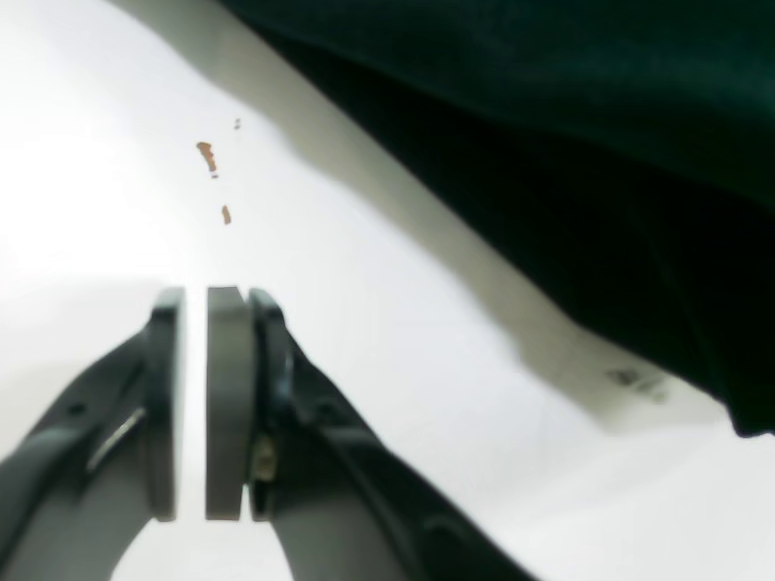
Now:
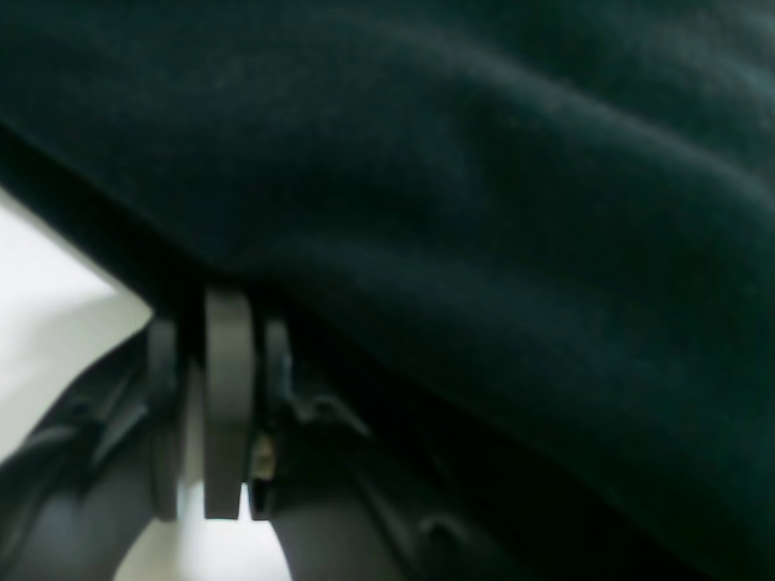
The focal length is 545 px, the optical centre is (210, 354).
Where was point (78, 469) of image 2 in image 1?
on the gripper
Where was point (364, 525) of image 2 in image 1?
on the gripper
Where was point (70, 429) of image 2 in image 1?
on the gripper
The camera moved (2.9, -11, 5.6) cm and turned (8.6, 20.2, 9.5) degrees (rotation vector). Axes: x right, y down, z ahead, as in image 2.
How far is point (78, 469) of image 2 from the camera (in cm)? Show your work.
Match in image 1: it moves with the camera, so can't triangulate
Depth ≈ 7.1 cm
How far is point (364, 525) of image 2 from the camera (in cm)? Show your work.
Match in image 1: it moves with the camera, so can't triangulate
Depth ≈ 6.5 cm
